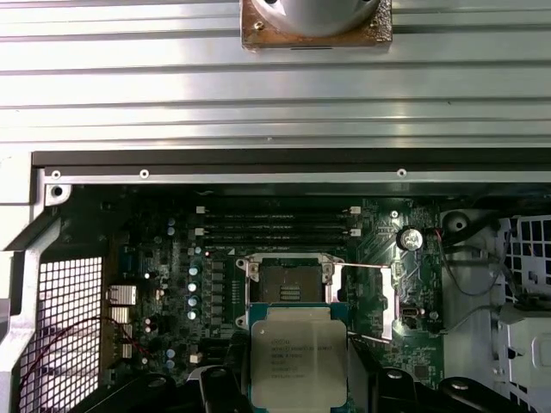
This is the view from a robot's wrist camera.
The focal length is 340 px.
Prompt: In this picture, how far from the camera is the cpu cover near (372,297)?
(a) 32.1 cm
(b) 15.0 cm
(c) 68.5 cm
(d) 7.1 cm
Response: (a)

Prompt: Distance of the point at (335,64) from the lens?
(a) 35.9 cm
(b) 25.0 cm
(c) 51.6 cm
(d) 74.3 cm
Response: (a)

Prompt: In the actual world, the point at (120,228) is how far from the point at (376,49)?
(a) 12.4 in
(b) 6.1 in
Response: (a)

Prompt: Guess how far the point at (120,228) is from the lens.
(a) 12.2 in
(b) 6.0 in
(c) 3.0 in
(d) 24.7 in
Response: (a)

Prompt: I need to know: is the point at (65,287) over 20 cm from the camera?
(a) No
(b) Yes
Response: (b)

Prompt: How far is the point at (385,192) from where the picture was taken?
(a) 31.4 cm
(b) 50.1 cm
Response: (a)

